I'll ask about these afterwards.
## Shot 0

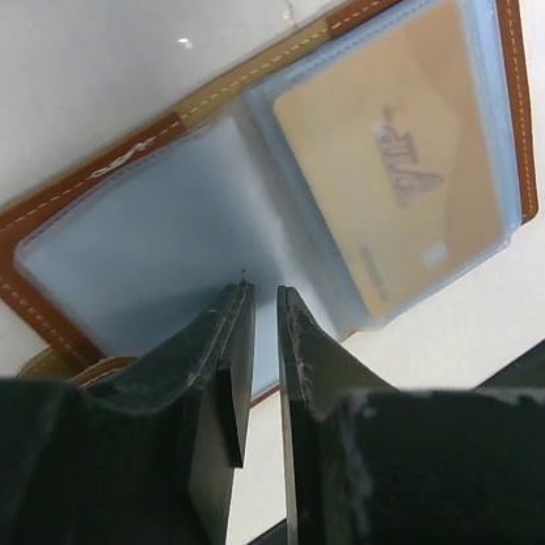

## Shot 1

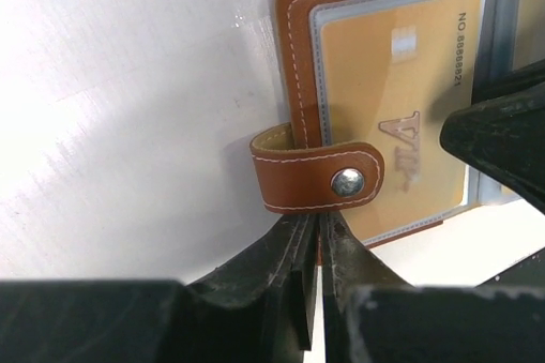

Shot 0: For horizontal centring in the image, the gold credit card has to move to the left.
